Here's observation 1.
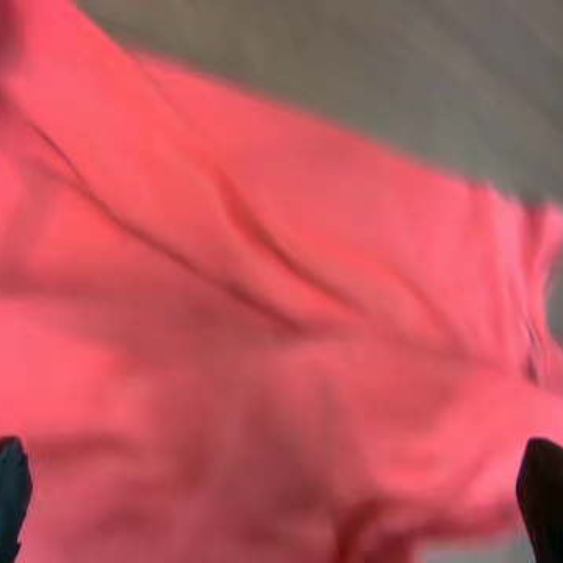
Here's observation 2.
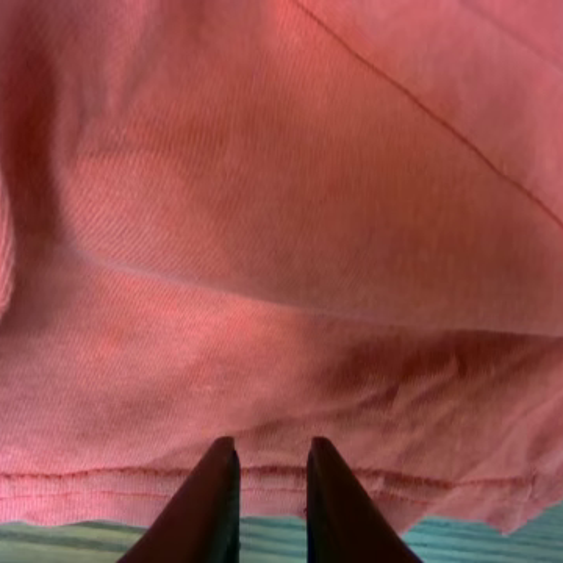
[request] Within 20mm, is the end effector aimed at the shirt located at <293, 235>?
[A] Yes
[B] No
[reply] B
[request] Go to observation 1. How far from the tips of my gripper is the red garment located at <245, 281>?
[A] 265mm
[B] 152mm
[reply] B
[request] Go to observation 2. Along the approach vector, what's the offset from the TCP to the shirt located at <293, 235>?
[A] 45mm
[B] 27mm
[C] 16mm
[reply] B
